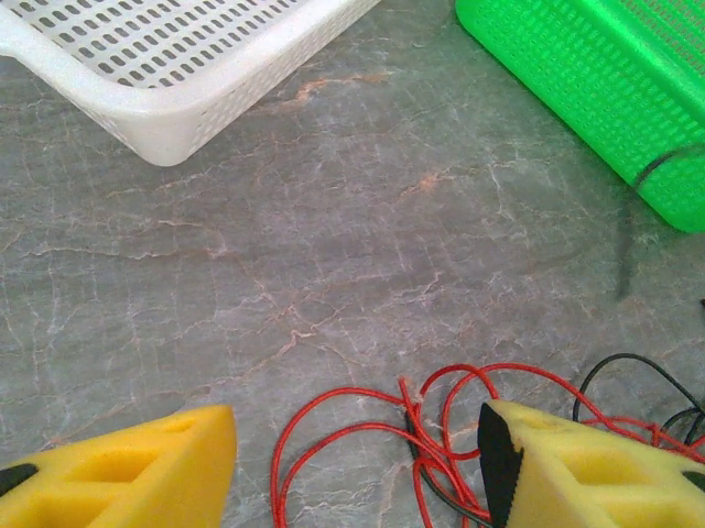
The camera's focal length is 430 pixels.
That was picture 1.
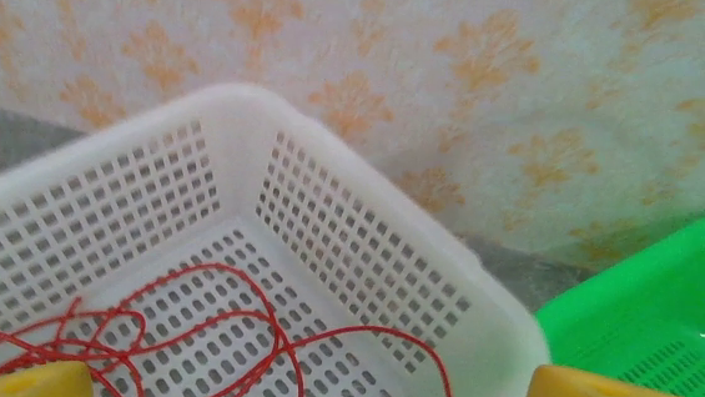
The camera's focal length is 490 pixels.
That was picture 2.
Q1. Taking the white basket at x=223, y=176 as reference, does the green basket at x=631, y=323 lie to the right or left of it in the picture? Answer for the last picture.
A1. right

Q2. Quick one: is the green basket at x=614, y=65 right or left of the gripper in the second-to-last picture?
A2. right

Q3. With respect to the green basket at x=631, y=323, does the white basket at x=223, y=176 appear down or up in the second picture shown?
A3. up

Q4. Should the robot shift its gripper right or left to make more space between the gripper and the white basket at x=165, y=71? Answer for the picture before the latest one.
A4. right

